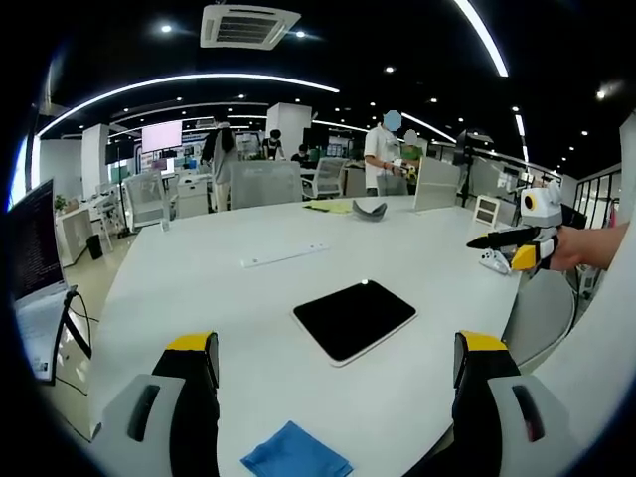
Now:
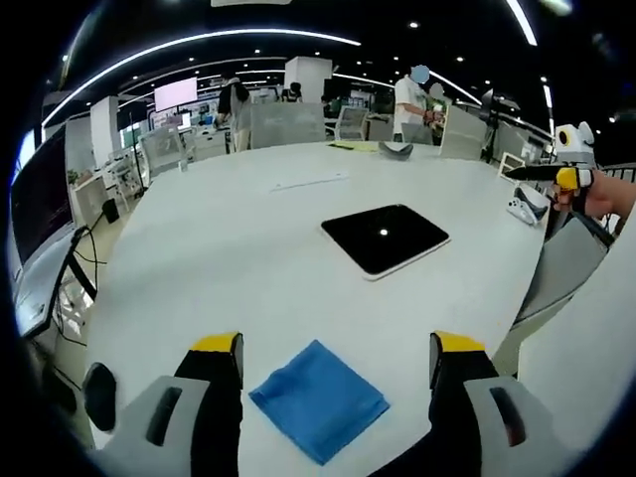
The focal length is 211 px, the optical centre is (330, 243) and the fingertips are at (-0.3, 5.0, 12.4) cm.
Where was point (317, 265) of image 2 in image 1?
[290, 353]
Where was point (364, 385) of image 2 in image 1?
[331, 454]
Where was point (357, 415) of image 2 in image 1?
[326, 476]
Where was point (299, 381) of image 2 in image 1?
[278, 453]
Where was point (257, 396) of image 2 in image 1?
[248, 462]
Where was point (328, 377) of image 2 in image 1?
[302, 449]
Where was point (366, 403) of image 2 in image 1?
[333, 467]
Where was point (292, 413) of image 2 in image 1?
[274, 474]
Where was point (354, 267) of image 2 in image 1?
[322, 354]
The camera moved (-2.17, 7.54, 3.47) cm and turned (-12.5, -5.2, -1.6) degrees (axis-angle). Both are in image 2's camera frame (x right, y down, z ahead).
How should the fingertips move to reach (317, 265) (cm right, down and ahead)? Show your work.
Same point in image 1: (290, 353)
Lens distortion: too large to triangulate
Estimated depth: about 31.5 cm
Right of the camera = (x - centre x) * depth / focal length = (317 - 330) * 31.5 / 211 = -1.9 cm
Down from the camera = (y - centre y) * depth / focal length = (265 - 243) * 31.5 / 211 = 3.3 cm
From the fingertips = (right, down, depth) - fingertips = (-1.9, 3.3, 31.5) - (-0.3, 5.0, 12.4) = (-1.6, -1.7, 19.1) cm
Between the fingers? no
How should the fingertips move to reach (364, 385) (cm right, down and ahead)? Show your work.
Same point in image 1: (331, 454)
Lens distortion: too large to triangulate
Estimated depth: about 16.9 cm
Right of the camera: about 3.3 cm
Down from the camera: about 13.8 cm
From the fingertips = (right, down, depth) - fingertips = (3.3, 13.8, 16.9) - (-0.3, 5.0, 12.4) = (3.6, 8.8, 4.5) cm
Between the fingers? no
